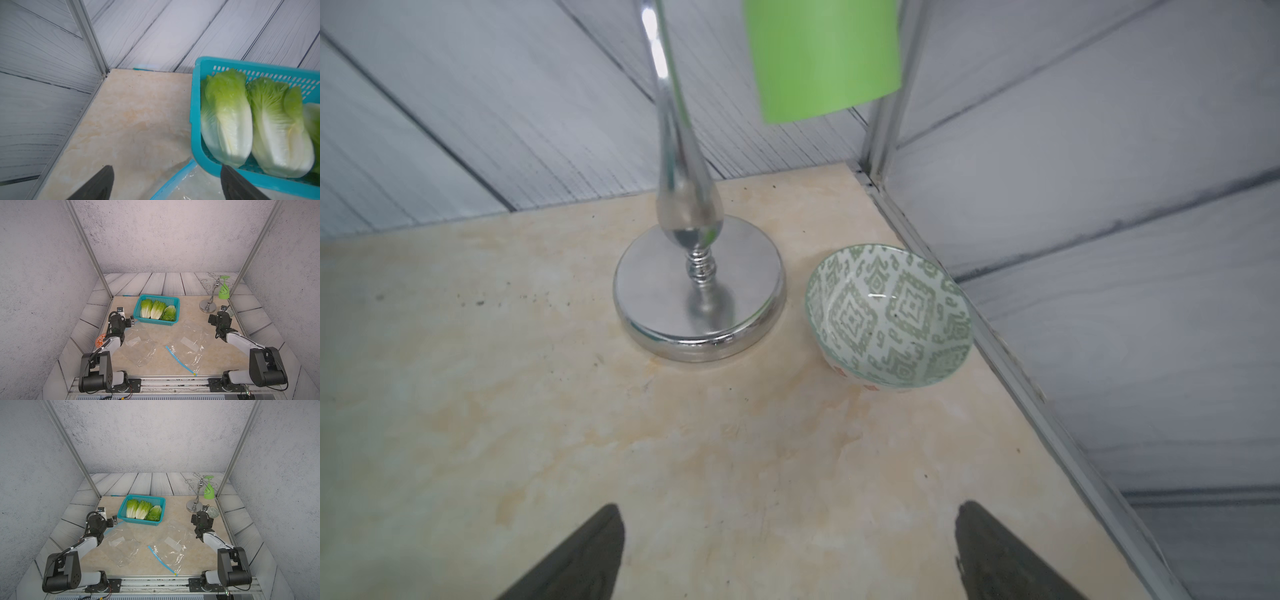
Camera-to-patterned bowl at (889, 317) range? Report lengths in cm. 24.8 cm.
How far from the camera would you say the spot at (620, 133) is? Report lengths in cm. 32.4 cm.
Can you tell how far the spot at (595, 380) is from the camera? Report lengths in cm. 23.3 cm.
Could you tell me how far apart the patterned bowl at (889, 317) and the spot at (983, 35) really are? Report lengths in cm. 24.3 cm.
Camera-to-spot at (1018, 319) range? Report lengths in cm. 29.9 cm.
What is the depth value of the spot at (555, 362)? Report lengths in cm. 23.8 cm.
What's the range from the camera to the spot at (778, 150)? Report lengths in cm. 38.2 cm.
Guess how far the spot at (435, 386) is from the lens. Report lengths in cm. 22.2 cm.
